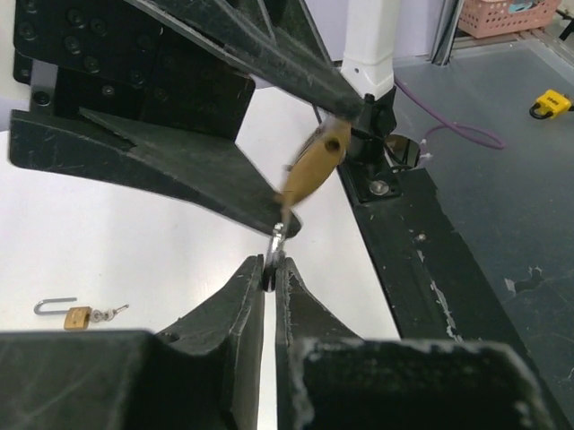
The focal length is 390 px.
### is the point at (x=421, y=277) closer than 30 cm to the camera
no

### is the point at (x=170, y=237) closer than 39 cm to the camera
no

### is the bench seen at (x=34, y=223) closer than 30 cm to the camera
no

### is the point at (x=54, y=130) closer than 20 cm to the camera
yes

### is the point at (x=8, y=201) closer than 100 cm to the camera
yes

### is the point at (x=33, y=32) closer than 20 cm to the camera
yes

